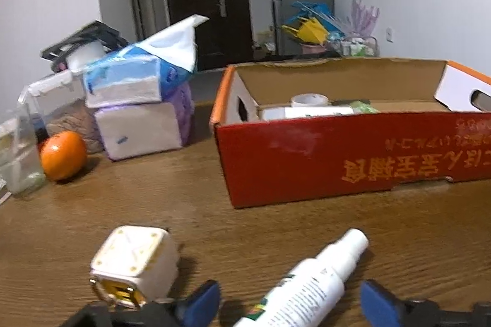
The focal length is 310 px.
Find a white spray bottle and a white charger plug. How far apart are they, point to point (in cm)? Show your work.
White spray bottle: at (299, 299), depth ≈ 13.9 cm
White charger plug: at (135, 263), depth ≈ 15.3 cm
Difference across the image ≈ 9.0 cm
Depth difference = 15.3 − 13.9 = 1.4 cm
Distance = √(difference across the image² + depth difference²) = √(9.0² + 1.4²) = 9.1 cm
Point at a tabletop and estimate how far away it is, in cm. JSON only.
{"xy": [437, 247], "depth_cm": 19.4}
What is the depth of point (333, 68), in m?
0.39
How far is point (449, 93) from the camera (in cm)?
39.7
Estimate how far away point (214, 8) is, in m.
3.68
